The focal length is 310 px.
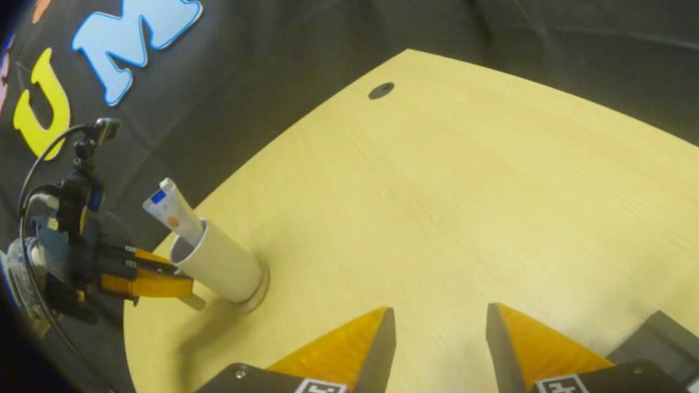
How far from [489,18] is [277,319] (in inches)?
31.05

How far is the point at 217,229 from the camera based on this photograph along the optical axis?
1.152 ft

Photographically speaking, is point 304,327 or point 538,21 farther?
point 538,21

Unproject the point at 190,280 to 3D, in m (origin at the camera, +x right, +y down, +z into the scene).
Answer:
(-0.207, 0.117, 0.329)

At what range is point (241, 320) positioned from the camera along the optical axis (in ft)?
1.205

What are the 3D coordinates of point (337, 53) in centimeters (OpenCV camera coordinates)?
(-4.9, -38.6, 66.5)

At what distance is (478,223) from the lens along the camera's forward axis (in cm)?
25.6

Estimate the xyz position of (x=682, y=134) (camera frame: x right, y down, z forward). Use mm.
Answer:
(549, -115, 265)

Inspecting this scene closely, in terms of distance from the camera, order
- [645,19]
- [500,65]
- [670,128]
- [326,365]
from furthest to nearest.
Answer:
[500,65], [670,128], [645,19], [326,365]

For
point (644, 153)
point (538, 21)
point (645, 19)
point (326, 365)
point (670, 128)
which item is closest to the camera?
point (326, 365)

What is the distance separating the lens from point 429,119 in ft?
1.334

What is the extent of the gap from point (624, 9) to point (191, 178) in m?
1.012

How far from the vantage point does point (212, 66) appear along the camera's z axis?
596 millimetres

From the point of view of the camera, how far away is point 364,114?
1.741 feet

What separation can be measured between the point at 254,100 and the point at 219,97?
8.8 centimetres

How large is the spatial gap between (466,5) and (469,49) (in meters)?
0.145

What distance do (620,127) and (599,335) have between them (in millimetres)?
238

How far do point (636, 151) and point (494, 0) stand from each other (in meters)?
0.546

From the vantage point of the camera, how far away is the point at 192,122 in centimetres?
65.6

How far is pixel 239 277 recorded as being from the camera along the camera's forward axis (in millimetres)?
357

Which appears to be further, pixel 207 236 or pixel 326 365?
pixel 207 236

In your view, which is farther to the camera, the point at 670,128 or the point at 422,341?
the point at 670,128

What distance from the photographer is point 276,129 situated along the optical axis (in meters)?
0.732
